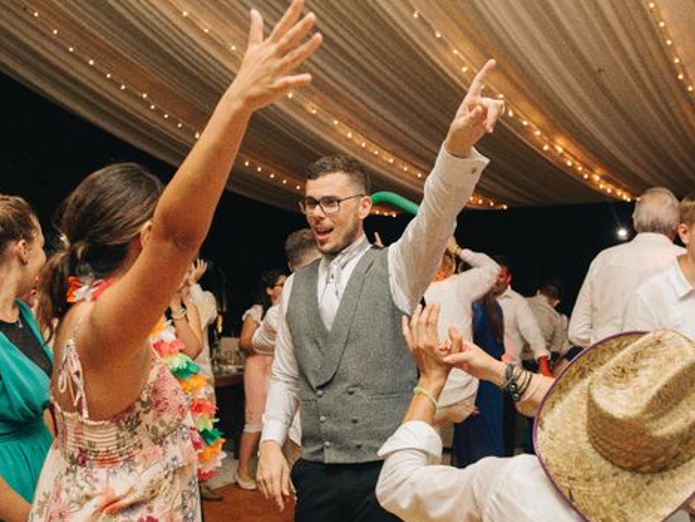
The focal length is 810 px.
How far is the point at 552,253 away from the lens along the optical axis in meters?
10.4

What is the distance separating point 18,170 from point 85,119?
0.68m

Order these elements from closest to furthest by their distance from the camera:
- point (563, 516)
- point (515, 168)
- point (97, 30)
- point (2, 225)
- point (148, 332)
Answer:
point (563, 516), point (148, 332), point (2, 225), point (97, 30), point (515, 168)

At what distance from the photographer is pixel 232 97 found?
95 centimetres

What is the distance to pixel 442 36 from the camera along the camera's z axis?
4623mm

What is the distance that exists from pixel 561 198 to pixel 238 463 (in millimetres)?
5084

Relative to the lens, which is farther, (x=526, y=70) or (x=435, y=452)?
(x=526, y=70)

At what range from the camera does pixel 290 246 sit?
374 centimetres

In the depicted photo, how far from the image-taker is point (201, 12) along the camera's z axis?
426 centimetres

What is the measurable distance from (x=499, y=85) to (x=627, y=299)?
8.08 ft

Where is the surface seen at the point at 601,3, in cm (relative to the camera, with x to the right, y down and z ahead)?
(133, -134, 425)

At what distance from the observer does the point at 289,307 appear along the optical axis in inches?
86.3

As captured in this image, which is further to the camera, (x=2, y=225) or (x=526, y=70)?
(x=526, y=70)

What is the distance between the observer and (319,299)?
6.98 feet

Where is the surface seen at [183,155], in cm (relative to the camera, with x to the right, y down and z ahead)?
(-128, -82, 629)

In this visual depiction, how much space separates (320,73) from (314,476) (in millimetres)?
3356

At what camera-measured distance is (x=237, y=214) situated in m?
9.56

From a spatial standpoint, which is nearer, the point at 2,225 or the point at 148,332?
the point at 148,332

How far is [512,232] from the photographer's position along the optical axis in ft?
34.8

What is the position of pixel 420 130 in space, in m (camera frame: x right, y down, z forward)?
(0.54, -0.97, 6.02)

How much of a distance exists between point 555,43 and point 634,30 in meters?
0.43

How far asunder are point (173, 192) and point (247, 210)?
8840mm

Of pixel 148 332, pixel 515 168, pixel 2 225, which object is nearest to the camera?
pixel 148 332
